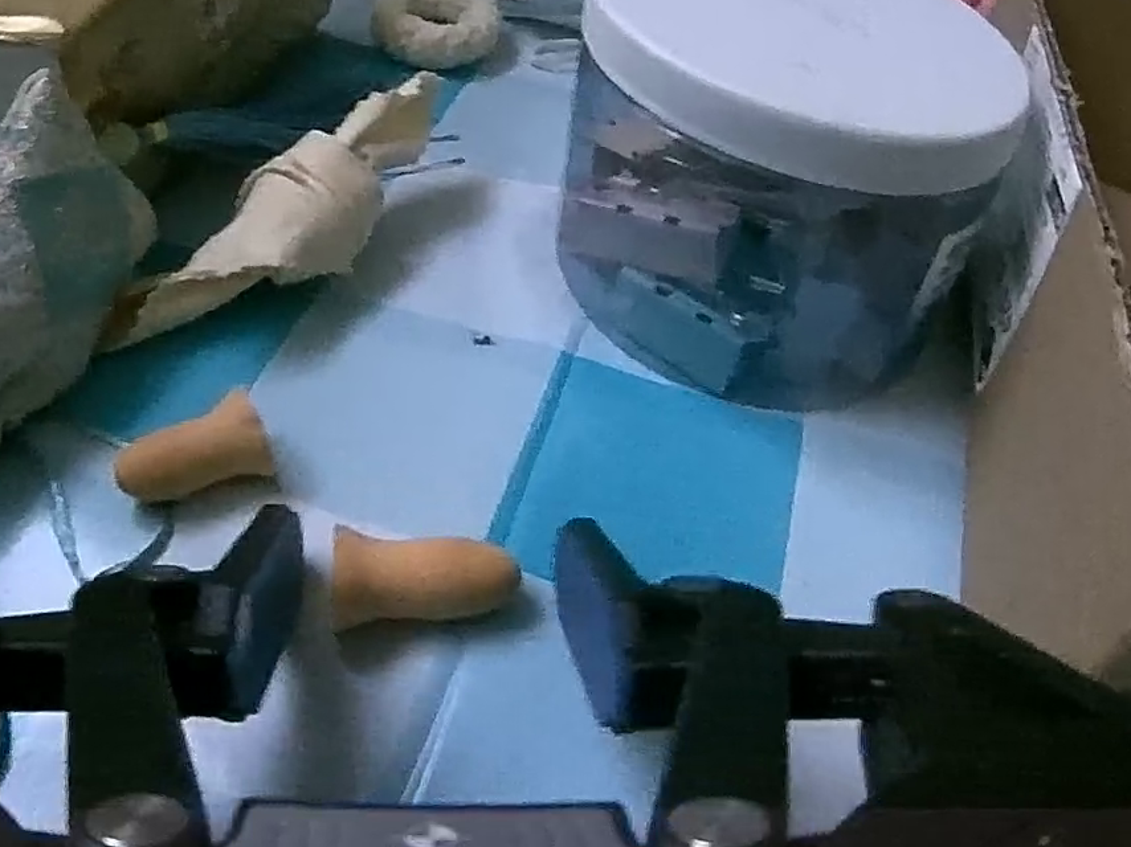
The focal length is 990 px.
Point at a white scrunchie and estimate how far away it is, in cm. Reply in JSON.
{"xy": [432, 24], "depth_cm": 31.4}
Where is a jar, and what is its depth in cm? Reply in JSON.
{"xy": [792, 131], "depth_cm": 15.6}
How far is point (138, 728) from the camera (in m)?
0.07
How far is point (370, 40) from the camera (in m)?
0.30
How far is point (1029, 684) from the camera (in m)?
0.08
